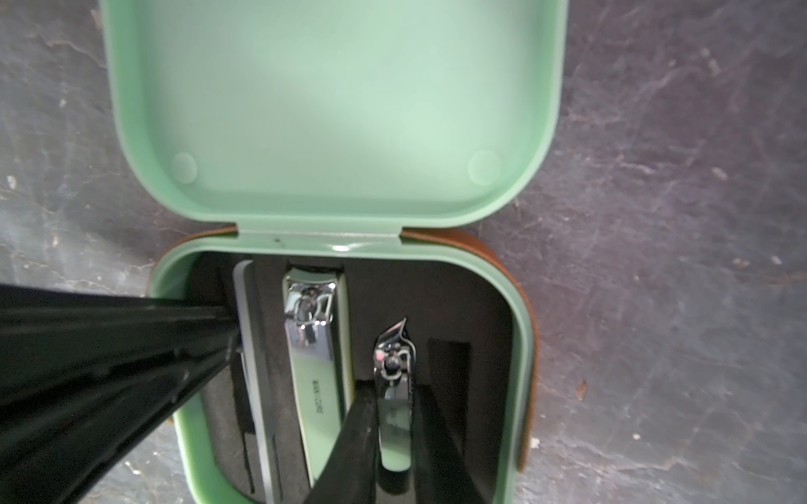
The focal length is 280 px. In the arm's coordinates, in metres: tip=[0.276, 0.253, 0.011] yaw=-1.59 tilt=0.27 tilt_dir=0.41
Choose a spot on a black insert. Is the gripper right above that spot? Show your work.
Black insert: at (459, 305)
Going straight down, the gripper lands at: (398, 406)
Offset right in the picture ~ 0.018 m
Offset up in the picture ~ 0.034 m
Picture right, in the arm's axes = (cos(yaw), sin(yaw)) = (cos(-1.59), sin(-1.59)) = (-0.019, -1.000)
Picture up, in the arm's axes = (-sin(yaw), cos(yaw)) = (1.000, -0.019)
Move = offset right * picture right + offset up * picture up = 0.018 * (-0.019, -1.000) + 0.034 * (1.000, -0.019) = (0.034, -0.019) m
New position = tip + move = (0.276, 0.253) + (0.034, -0.019) = (0.310, 0.234) m
Distance to move = sqrt(0.034**2 + (-0.019)**2) = 0.039 m
Lined up (within 0.02 m)? 0.039 >= 0.02, so no
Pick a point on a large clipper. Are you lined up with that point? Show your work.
Large clipper: at (316, 349)
Going straight down, the gripper lands at: (398, 406)
Offset right in the picture ~ -0.024 m
Offset up in the picture ~ 0.022 m
Picture right, in the arm's axes = (cos(yaw), sin(yaw)) = (cos(-1.59), sin(-1.59)) = (-0.019, -1.000)
Picture up, in the arm's axes = (-sin(yaw), cos(yaw)) = (1.000, -0.019)
Move = offset right * picture right + offset up * picture up = -0.024 * (-0.019, -1.000) + 0.022 * (1.000, -0.019) = (0.022, 0.024) m
New position = tip + move = (0.276, 0.253) + (0.022, 0.024) = (0.298, 0.277) m
Distance to move = sqrt(0.022**2 + 0.024**2) = 0.033 m
Lined up (within 0.02 m)? 0.033 >= 0.02, so no
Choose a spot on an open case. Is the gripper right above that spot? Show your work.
Open case: at (520, 349)
Going straight down, the gripper lands at: (398, 406)
Offset right in the picture ~ 0.035 m
Offset up in the picture ~ 0.026 m
Picture right, in the arm's axes = (cos(yaw), sin(yaw)) = (cos(-1.59), sin(-1.59)) = (-0.019, -1.000)
Picture up, in the arm's axes = (-sin(yaw), cos(yaw)) = (1.000, -0.019)
Move = offset right * picture right + offset up * picture up = 0.035 * (-0.019, -1.000) + 0.026 * (1.000, -0.019) = (0.025, -0.035) m
New position = tip + move = (0.276, 0.253) + (0.025, -0.035) = (0.301, 0.218) m
Distance to move = sqrt(0.025**2 + (-0.035)**2) = 0.043 m
Lined up (within 0.02 m)? 0.043 >= 0.02, so no
